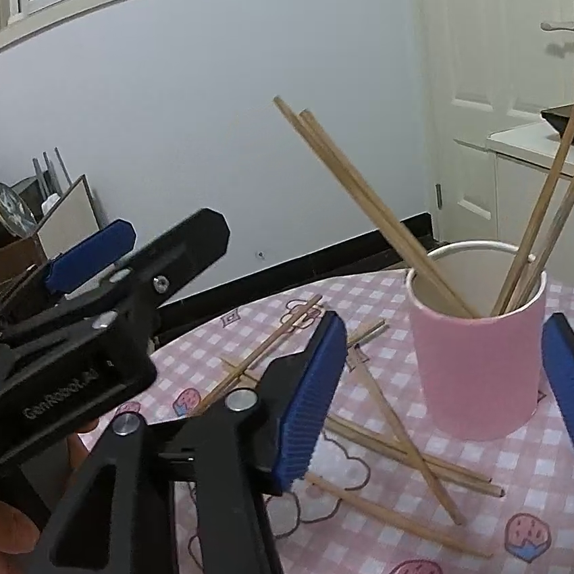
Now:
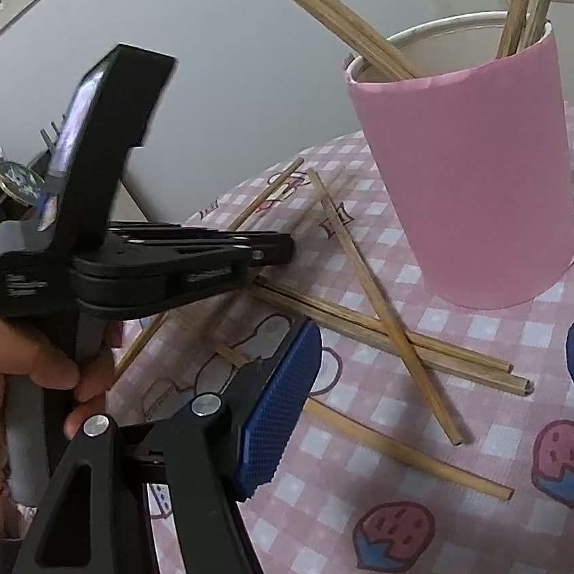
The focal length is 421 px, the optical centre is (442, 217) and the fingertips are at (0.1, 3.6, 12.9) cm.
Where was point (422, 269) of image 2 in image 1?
[428, 409]
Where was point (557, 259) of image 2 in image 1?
[523, 412]
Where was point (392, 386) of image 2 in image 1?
[408, 487]
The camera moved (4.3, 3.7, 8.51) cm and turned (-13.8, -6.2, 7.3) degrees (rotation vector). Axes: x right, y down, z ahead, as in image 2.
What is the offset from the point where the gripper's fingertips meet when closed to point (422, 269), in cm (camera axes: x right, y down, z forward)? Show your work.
In image 1: (428, 409)
Lens distortion: large, but it has little effect on this depth
With the camera's turn undone = (428, 409) rotated by (13.8, 6.2, -7.3) degrees = (490, 295)
Shift in x = 490 - 422 = 68 px
Pixels from centre = 490 - 442 = 48 px
Depth = (focal length * move right - pixels from centre * move ahead) / shift = (421 * 4.3 - 48 * 8.51) / 68 = (1810.3 - 408.48) / 68 = 1401.82 / 68 = 20.6 cm
Right of the camera = (x - centre x) * depth / focal length = (422 - 442) * 20.6 / 421 = -1.0 cm
Down from the camera = (y - centre y) * depth / focal length = (269 - 217) * 20.6 / 421 = 2.5 cm
From the fingertips = (right, down, depth) - fingertips = (-1.0, 2.5, 20.6) - (0.1, 3.6, 12.9) = (-1.1, -1.1, 7.7) cm
Would closing now pinch that exact spot? no
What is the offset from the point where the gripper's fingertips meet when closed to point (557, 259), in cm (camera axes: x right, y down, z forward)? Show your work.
In image 1: (523, 412)
Lens distortion: too large to triangulate
Depth: about 17.7 cm
Right of the camera: about 5.0 cm
Down from the camera: about 1.8 cm
From the fingertips = (right, down, depth) - fingertips = (5.0, 1.8, 17.7) - (0.1, 3.6, 12.9) = (4.9, -1.8, 4.8) cm
Would closing now pinch that exact spot? no
